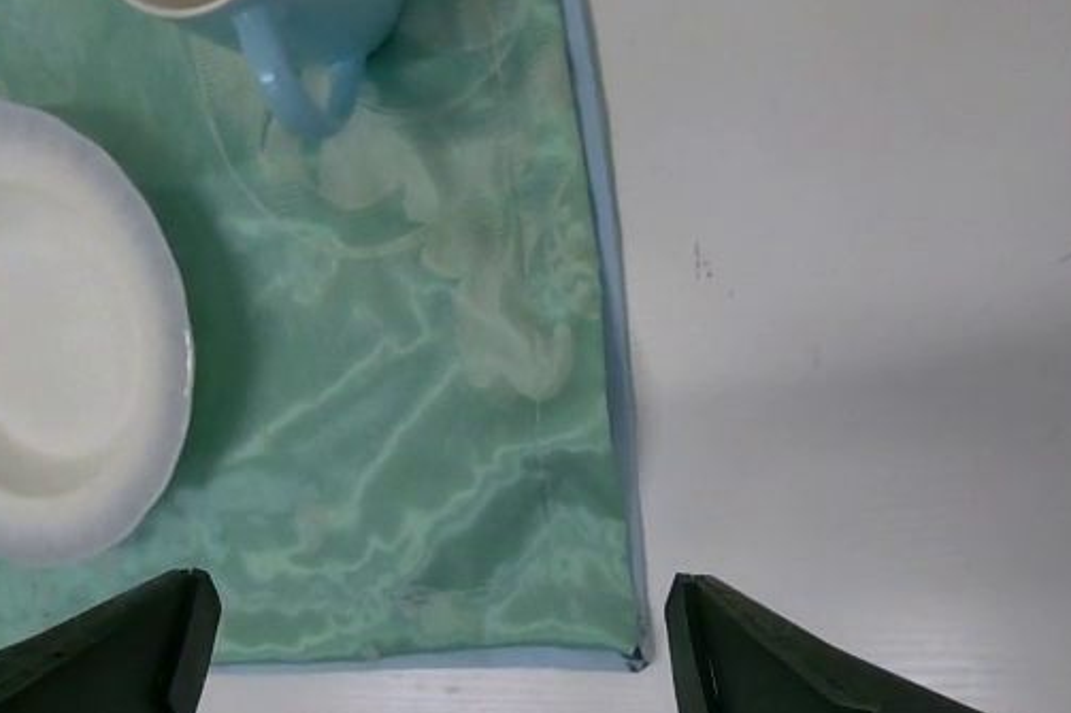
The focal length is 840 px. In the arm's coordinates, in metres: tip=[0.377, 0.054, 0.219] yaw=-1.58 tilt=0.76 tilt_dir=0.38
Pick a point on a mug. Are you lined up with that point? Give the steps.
Mug: pixel (288, 22)
Going straight down, the gripper lands at: (624, 452)
Gap right in the picture ≈ -0.097 m
Gap up in the picture ≈ 0.142 m
Picture right, in the arm's axes = (cos(yaw), sin(yaw)) = (cos(-1.58), sin(-1.58)) = (-0.009, -1.000)
Picture up, in the arm's axes = (-sin(yaw), cos(yaw)) = (1.000, -0.009)
Move = gap right · picture right + gap up · picture up = -0.097 · (-0.009, -1.000) + 0.142 · (1.000, -0.009) = (0.143, 0.096) m
Target = tip + move = (0.377, 0.054) + (0.143, 0.096) = (0.520, 0.150) m
Length of the move = √(0.143² + 0.096²) = 0.172 m
Lined up (within 0.02 m)? 0.172 ≥ 0.02, so no
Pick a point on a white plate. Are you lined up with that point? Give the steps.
White plate: pixel (13, 330)
Going straight down, the gripper lands at: (624, 452)
Gap right in the picture ≈ -0.300 m
Gap up in the picture ≈ 0.046 m
Picture right, in the arm's axes = (cos(yaw), sin(yaw)) = (cos(-1.58), sin(-1.58)) = (-0.009, -1.000)
Picture up, in the arm's axes = (-sin(yaw), cos(yaw)) = (1.000, -0.009)
Move = gap right · picture right + gap up · picture up = -0.300 · (-0.009, -1.000) + 0.046 · (1.000, -0.009) = (0.049, 0.300) m
Target = tip + move = (0.377, 0.054) + (0.049, 0.300) = (0.426, 0.354) m
Length of the move = √(0.049² + 0.300²) = 0.304 m
Lined up (within 0.02 m)? 0.304 ≥ 0.02, so no
